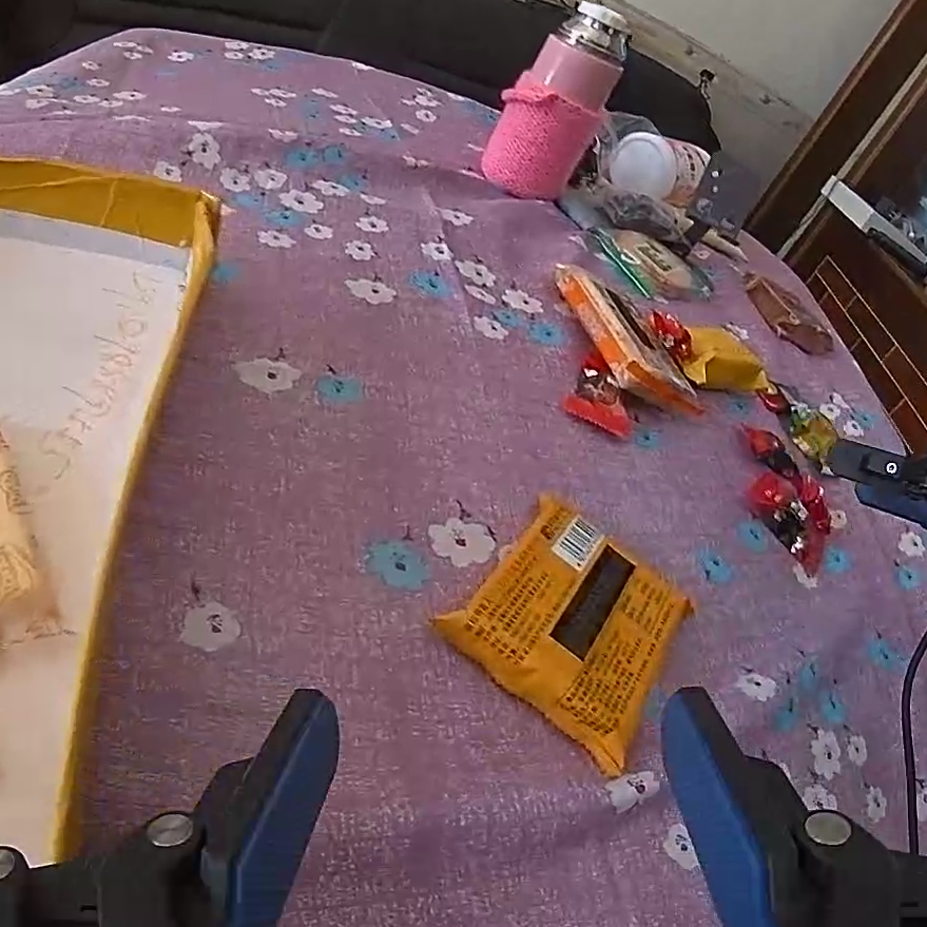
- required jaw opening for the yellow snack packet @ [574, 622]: 0.069 meters
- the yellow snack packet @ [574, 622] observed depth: 0.224 meters
